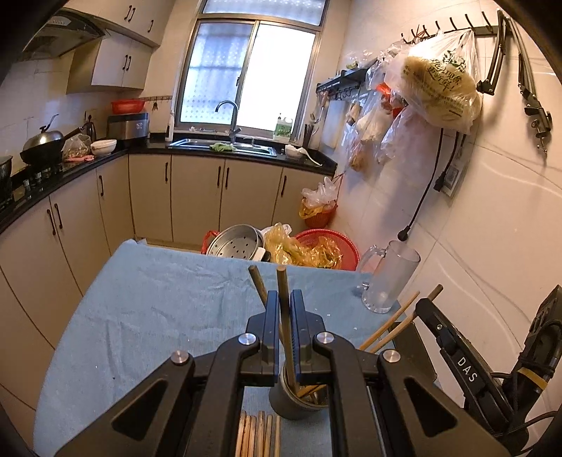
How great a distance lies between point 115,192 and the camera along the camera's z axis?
1075 mm

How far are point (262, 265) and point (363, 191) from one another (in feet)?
2.298

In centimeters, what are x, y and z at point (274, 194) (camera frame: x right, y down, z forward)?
(-4.4, -31.0, 139.6)

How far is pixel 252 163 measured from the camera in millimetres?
1276

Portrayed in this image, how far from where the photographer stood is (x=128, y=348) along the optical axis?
0.794ft

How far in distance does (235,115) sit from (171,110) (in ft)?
1.833

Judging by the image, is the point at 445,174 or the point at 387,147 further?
the point at 387,147

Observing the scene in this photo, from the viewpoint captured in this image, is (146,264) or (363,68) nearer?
(146,264)

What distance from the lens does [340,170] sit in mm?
1250

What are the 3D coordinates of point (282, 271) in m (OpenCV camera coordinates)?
(0.001, 0.016, 0.115)

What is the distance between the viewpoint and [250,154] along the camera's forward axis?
1.271 m

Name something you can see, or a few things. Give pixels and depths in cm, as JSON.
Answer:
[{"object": "holder", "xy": [293, 401], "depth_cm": 17.6}]

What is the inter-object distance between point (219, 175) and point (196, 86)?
3.510 ft

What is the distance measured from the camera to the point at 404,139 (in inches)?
20.01

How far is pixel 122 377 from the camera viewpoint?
0.653 ft

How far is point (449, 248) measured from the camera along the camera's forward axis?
446 mm

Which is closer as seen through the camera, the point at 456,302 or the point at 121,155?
the point at 456,302

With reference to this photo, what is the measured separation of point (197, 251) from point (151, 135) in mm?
1151
